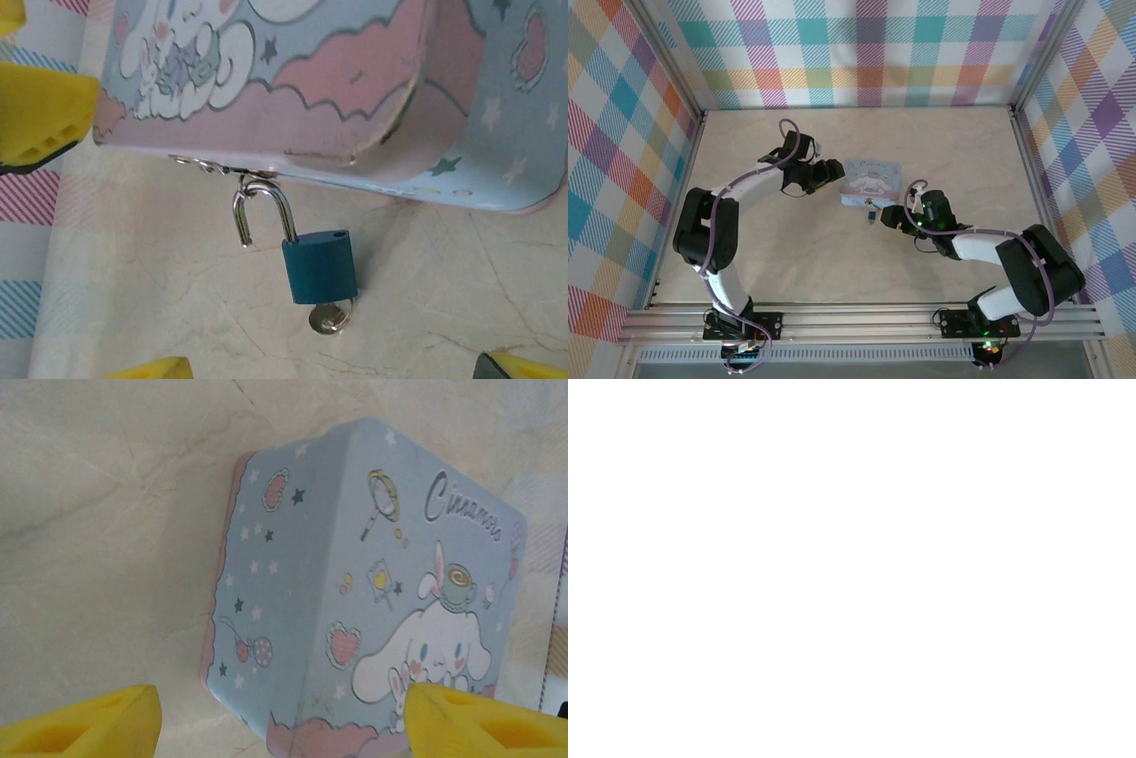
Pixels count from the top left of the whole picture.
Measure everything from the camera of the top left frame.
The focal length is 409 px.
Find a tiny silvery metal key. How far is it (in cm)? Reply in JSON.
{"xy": [332, 318], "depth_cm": 16.2}
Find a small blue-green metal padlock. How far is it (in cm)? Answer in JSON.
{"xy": [320, 268], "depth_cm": 14.1}
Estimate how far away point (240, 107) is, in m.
0.088
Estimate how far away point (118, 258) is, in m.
0.359
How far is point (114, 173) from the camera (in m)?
0.403
